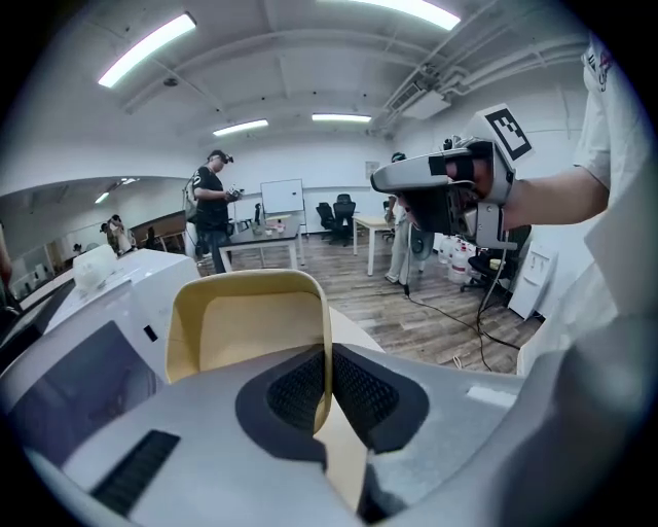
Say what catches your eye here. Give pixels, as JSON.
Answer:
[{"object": "container", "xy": [247, 329]}]

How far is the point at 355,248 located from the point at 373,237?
3.549 feet

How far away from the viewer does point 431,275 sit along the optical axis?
2190 millimetres

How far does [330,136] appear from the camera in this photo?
3901 mm

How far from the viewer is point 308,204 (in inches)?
185.56

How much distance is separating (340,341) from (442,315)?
1.59 meters

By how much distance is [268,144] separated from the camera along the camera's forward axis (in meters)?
3.79

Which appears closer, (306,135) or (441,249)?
(441,249)

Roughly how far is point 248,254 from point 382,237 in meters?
3.76

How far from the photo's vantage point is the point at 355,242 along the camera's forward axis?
313.1 centimetres

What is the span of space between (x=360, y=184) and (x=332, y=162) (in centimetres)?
112.0

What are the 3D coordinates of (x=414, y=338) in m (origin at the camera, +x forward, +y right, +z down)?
(1.195, 0.754, 0.632)

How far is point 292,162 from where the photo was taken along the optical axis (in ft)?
13.47

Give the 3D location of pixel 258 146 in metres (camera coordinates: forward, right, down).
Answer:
(3.768, -2.098, -3.577)

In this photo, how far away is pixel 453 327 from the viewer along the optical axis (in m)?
1.21

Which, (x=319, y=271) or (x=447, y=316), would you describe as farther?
(x=319, y=271)

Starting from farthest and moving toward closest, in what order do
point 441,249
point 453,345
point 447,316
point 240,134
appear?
1. point 240,134
2. point 441,249
3. point 447,316
4. point 453,345

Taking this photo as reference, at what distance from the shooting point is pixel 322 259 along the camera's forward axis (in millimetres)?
3032
